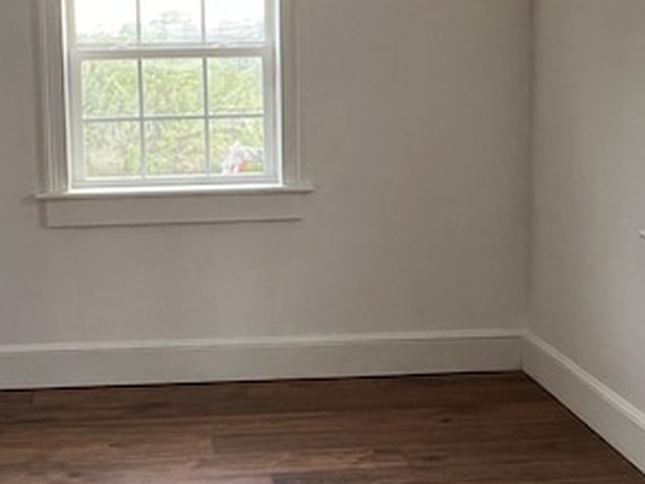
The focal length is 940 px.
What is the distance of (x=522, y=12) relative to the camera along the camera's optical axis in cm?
372

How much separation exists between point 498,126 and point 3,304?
209cm

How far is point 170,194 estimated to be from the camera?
11.9ft

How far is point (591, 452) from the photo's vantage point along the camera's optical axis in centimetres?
318

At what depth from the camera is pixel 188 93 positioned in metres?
3.66

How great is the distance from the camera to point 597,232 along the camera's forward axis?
3.30 metres

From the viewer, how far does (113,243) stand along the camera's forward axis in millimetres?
3666

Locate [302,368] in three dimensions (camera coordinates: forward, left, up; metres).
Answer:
(3.85, 0.08, -0.50)

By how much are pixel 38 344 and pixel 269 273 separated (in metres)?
0.95

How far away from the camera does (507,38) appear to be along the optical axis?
3730mm

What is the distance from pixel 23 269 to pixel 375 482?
5.31 feet

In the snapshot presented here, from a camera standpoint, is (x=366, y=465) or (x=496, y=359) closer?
(x=366, y=465)

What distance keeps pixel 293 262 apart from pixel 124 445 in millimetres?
1000

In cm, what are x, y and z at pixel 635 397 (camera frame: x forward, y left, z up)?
(311, -100, -49)

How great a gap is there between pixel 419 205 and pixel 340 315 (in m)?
0.55

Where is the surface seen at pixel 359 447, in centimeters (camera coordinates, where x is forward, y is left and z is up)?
(320, -12, -68)

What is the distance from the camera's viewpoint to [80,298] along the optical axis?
3.70 m

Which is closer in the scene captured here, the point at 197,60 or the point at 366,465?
the point at 366,465

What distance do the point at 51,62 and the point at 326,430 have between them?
5.57 feet

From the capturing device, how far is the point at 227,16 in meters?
3.64

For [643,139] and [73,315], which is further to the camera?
[73,315]
